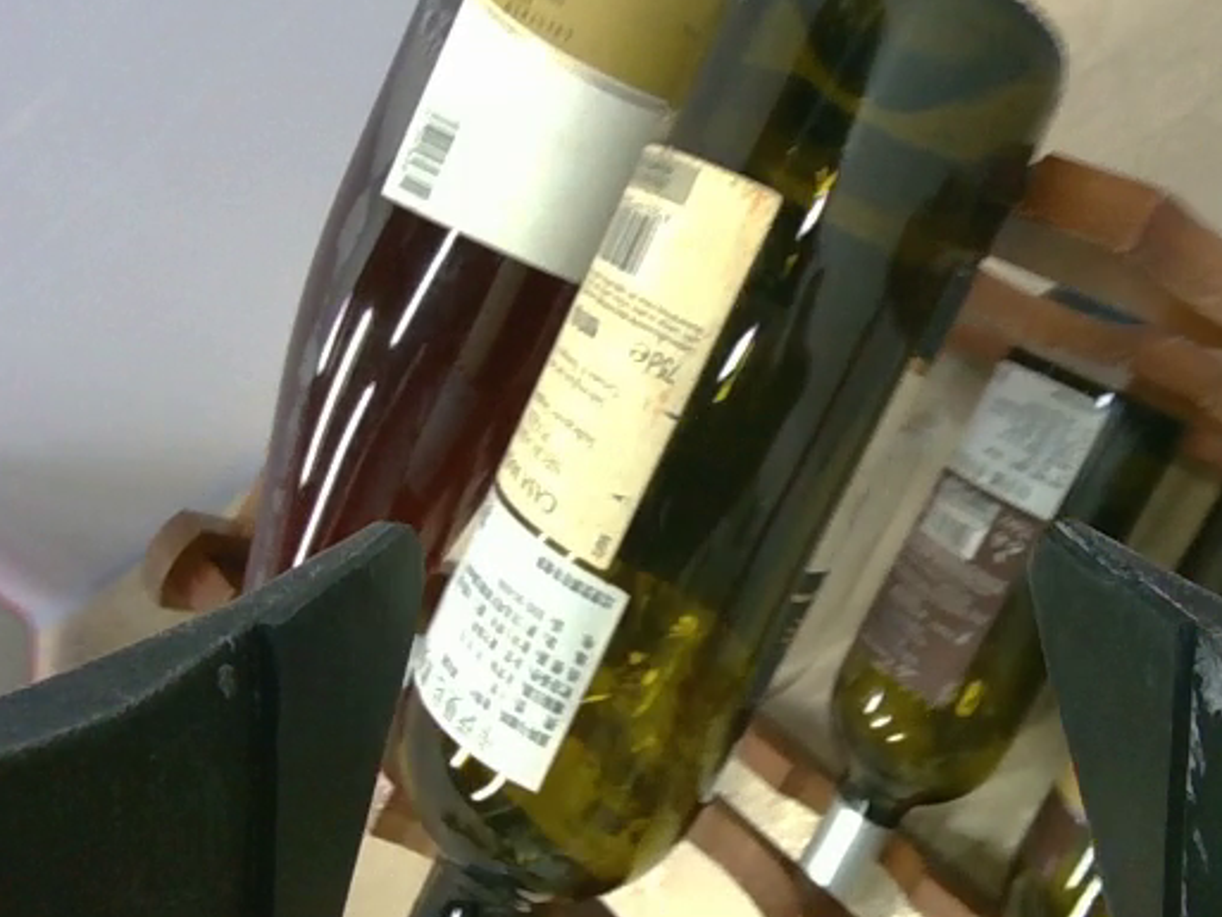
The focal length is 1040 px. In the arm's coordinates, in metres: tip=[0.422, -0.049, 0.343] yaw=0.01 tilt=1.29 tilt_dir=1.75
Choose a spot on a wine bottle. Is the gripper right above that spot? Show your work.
Wine bottle: at (825, 191)
Going straight down, the gripper lands at: (1153, 709)
Gap right in the image ≈ 0.008 m (measured in the arm's xy plane; from this camera angle, the point appears left of the landing spot)
Gap up in the image ≈ 0.070 m
Image right, in the arm's axes = (cos(yaw), sin(yaw)) = (cos(0.01), sin(0.01)) = (1.000, 0.010)
Image up, in the arm's axes = (-sin(yaw), cos(yaw)) = (-0.010, 1.000)
Move = gap right × image right + gap up × image up = 0.008 × (1.000, 0.010) + 0.070 × (-0.010, 1.000) = (0.007, 0.070) m
Target = tip + move = (0.422, -0.049) + (0.007, 0.070) = (0.429, 0.021) m
Length of the move = √(0.007² + 0.070²) = 0.070 m
Lined up (within 0.02 m)? 0.070 ≥ 0.02, so no
